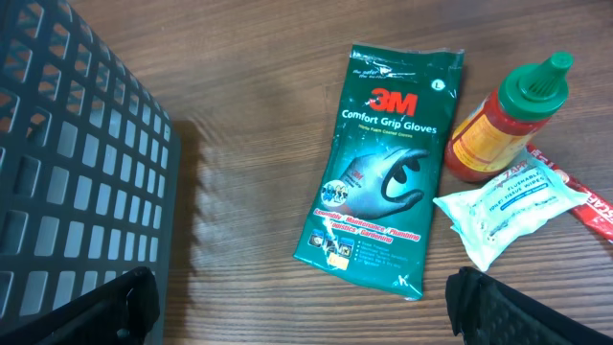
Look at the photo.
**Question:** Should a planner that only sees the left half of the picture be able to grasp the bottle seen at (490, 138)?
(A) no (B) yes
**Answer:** (A) no

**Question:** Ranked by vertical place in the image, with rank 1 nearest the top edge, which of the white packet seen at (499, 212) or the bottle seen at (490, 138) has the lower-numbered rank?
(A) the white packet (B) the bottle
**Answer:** (B) the bottle

